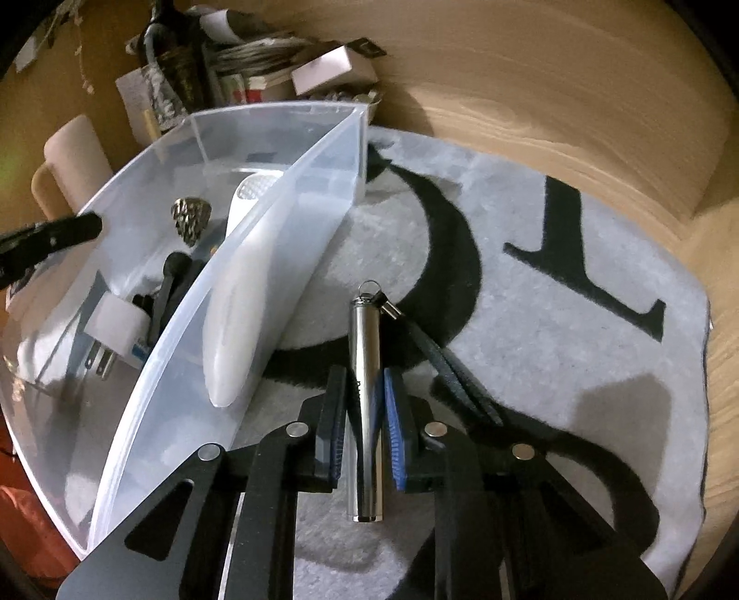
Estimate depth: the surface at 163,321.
13.1 centimeters.
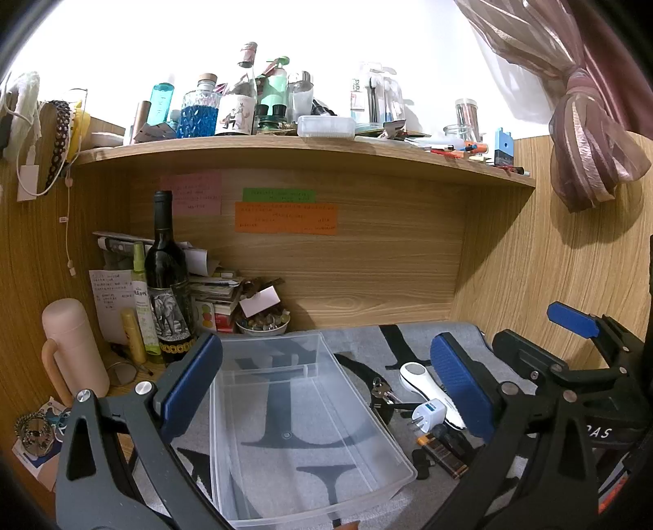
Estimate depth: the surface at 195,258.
37.0 centimeters.
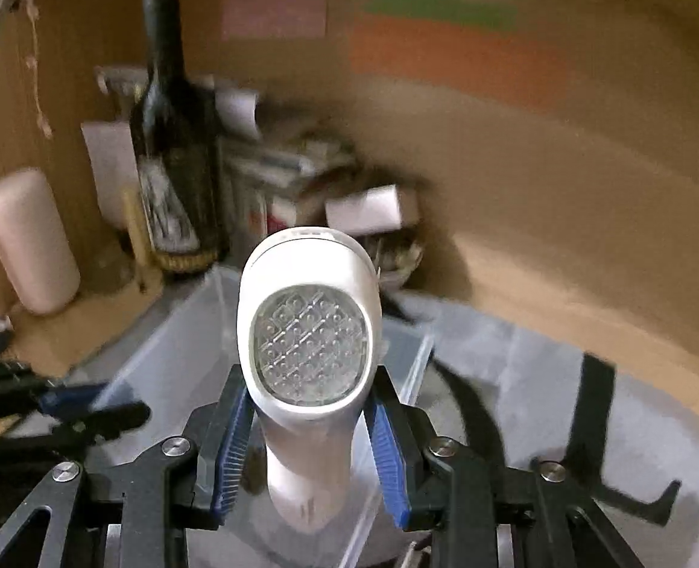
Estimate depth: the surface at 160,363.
21.7 centimeters.
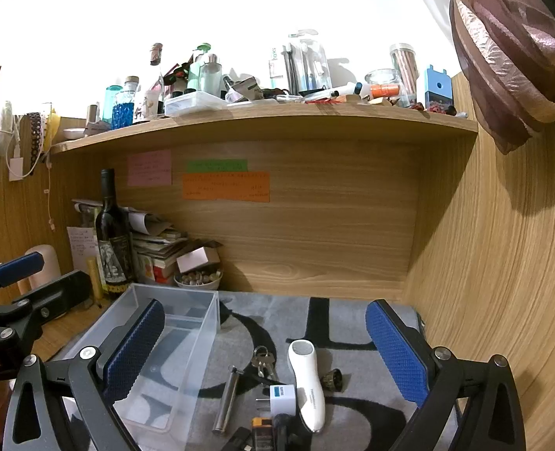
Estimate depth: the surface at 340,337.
37.5 centimeters.
